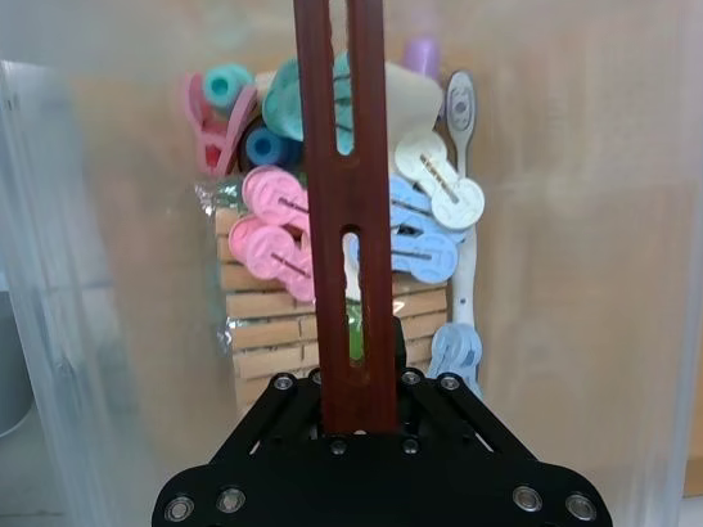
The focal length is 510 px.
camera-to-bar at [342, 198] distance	128 mm
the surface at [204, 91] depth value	255 mm
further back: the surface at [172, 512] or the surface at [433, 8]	the surface at [433, 8]
